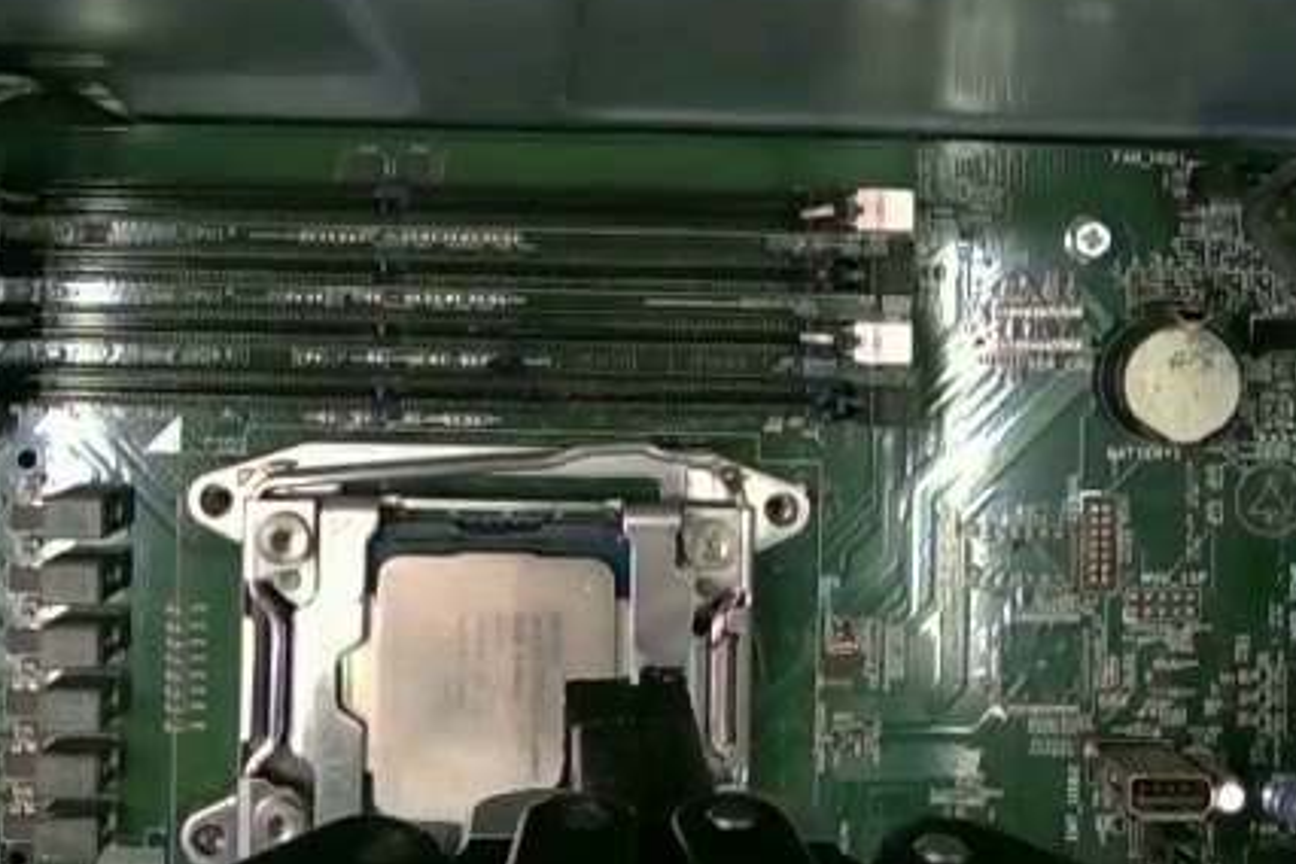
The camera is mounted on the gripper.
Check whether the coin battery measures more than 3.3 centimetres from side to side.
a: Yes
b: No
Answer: b
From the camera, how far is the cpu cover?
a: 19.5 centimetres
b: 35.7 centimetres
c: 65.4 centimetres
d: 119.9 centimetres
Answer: a
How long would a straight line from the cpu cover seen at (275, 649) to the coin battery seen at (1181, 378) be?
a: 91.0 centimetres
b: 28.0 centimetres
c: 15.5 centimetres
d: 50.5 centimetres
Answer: c
